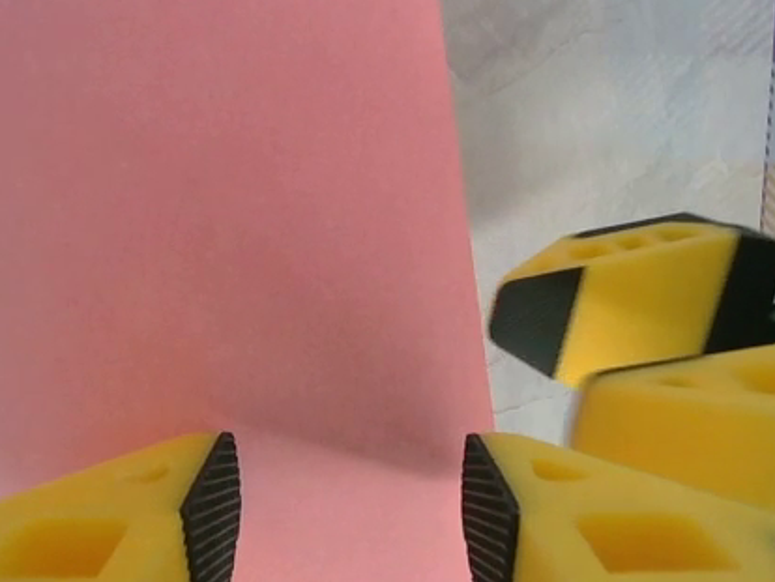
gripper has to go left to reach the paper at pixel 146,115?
yes

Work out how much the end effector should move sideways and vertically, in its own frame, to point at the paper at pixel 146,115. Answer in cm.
2.8cm to the left and 3.7cm up

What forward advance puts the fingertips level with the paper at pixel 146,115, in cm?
2.9cm

